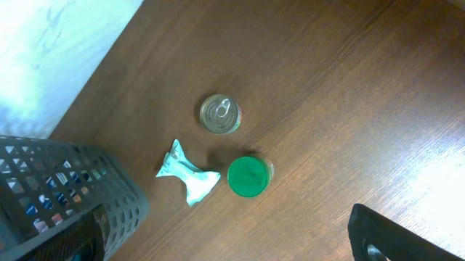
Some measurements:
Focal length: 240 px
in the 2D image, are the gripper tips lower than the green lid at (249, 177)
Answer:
yes
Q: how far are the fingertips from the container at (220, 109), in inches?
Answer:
approx. 14.0 inches
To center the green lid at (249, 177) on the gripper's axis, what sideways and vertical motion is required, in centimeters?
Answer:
right: 2.9 centimeters and down: 15.1 centimeters
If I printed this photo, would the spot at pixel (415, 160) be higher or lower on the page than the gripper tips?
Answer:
higher
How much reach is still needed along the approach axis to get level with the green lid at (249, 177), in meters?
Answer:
approx. 0.236 meters
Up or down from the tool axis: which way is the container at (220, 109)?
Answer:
down
